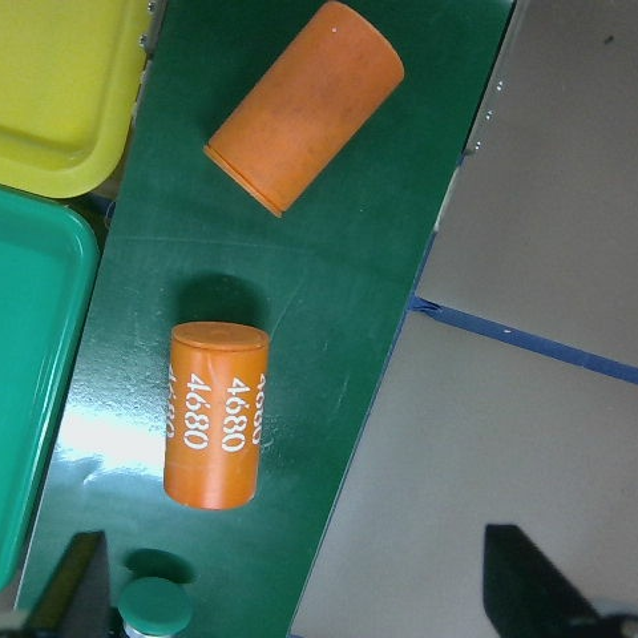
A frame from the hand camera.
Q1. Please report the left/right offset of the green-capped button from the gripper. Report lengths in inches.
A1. left: 2.4 in

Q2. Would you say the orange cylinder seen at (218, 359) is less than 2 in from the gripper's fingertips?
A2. no

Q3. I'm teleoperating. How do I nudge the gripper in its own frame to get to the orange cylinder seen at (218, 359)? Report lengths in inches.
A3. left: 0.9 in, up: 1.1 in, forward: 4.3 in

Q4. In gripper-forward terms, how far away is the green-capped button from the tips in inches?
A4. about 6.1 in

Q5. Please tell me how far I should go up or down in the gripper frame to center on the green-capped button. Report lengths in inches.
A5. down: 4.4 in

